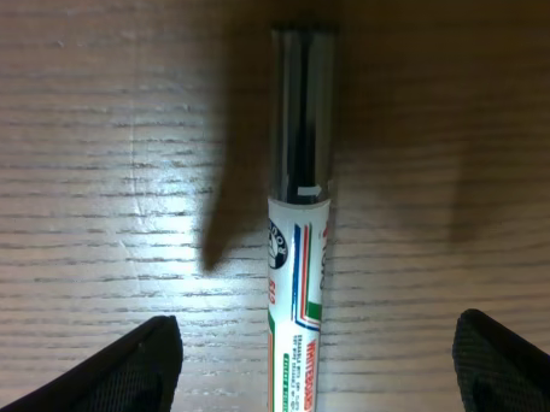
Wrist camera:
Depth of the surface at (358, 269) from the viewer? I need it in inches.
4.4 inches
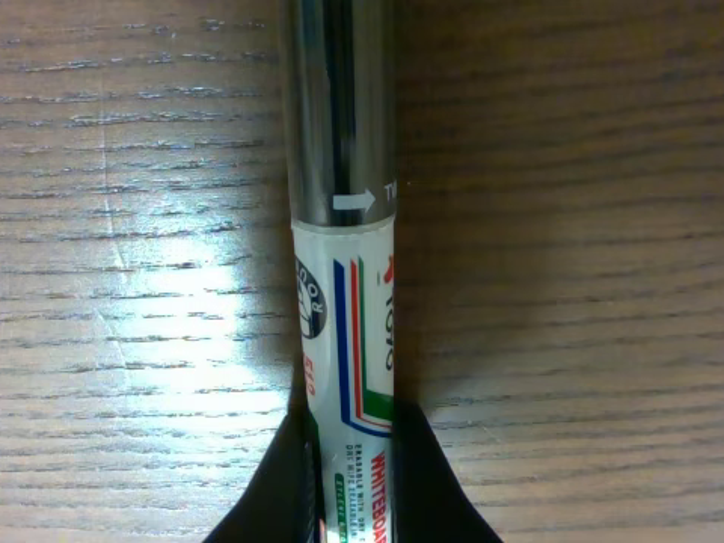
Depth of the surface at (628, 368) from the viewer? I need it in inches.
3.6 inches
